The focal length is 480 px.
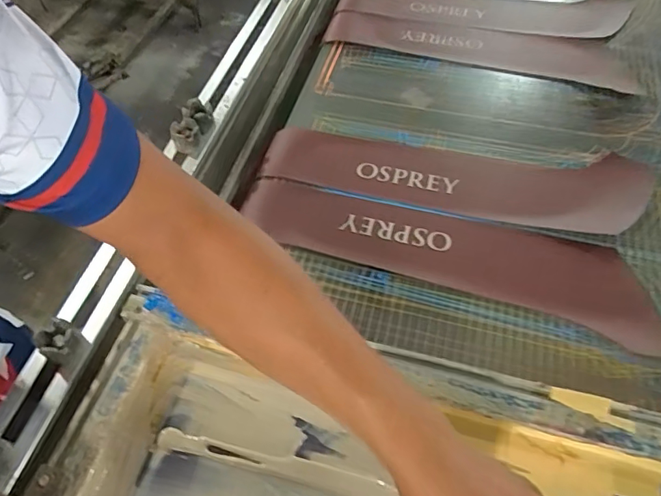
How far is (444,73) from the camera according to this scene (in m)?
0.737

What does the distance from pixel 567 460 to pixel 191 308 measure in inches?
13.73

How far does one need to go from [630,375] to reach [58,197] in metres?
0.510

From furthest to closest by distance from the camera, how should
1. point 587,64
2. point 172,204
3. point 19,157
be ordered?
point 587,64
point 172,204
point 19,157

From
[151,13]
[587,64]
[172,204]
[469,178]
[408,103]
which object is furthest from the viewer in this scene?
[151,13]

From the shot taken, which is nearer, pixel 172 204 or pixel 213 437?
pixel 172 204

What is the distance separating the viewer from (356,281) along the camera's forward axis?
52.8 cm

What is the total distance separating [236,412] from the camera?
0.446 m

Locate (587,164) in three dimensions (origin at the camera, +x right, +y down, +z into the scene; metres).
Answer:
(0.335, -0.109, 0.645)

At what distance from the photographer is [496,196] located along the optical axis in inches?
23.45

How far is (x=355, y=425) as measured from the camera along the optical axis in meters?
0.297

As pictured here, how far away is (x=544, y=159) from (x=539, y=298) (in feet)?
0.746

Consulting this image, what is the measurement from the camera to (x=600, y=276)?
537mm

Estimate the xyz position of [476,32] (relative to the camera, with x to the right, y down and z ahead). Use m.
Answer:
(0.242, -0.357, 0.810)

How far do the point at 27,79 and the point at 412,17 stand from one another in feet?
2.396

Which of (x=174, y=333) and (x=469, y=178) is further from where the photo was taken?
(x=469, y=178)

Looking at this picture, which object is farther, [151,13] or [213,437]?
[151,13]

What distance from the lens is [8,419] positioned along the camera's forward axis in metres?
0.416

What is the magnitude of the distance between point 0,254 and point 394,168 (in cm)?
125.2

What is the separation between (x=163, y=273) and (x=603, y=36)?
33.85 inches

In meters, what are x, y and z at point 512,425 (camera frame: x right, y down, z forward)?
(0.162, 0.158, 0.438)

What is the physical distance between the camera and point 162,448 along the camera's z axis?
42.7 cm

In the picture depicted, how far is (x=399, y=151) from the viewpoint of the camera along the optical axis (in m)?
0.642
